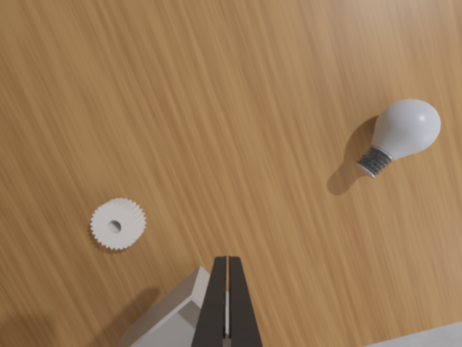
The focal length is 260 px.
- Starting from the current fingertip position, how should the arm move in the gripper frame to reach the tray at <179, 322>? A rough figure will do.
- Left by 4 cm, down by 11 cm, forward by 8 cm.
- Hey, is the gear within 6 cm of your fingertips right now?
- No.
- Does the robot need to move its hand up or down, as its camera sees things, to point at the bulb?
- Up.
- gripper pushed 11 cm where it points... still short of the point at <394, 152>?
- No.
